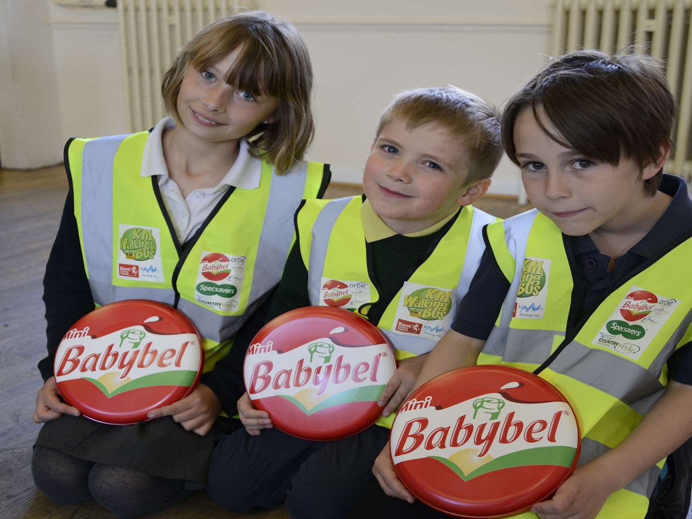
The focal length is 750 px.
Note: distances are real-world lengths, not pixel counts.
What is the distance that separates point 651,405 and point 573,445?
7.6 inches

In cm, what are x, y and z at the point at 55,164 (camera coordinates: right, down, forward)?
(-216, -71, 569)

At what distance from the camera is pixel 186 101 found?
1.50 meters

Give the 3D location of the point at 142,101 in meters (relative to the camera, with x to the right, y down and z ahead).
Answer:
(-1.43, -1.12, 5.36)

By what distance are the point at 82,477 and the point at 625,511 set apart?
926 millimetres

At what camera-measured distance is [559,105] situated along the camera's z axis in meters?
1.09

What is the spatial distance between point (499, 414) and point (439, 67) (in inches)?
144

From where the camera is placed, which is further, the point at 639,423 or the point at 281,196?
the point at 281,196

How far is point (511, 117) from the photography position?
1181mm

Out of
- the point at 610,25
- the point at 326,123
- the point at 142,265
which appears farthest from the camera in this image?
the point at 326,123

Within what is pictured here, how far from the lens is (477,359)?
4.29 feet

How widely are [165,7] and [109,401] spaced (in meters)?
4.24

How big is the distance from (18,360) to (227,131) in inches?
38.9

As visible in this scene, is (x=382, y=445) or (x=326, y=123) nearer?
(x=382, y=445)

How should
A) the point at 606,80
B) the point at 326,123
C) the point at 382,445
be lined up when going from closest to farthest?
1. the point at 606,80
2. the point at 382,445
3. the point at 326,123

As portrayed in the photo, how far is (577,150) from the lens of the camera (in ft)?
3.57

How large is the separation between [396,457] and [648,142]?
2.00 ft

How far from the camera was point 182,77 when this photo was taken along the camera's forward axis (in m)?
1.53

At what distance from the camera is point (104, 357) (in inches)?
55.8

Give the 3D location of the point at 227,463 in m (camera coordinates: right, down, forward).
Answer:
(-0.21, 0.37, 1.36)

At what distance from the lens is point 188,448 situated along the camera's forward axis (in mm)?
1387

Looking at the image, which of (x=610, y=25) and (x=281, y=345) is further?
(x=610, y=25)

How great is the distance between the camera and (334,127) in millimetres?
4879
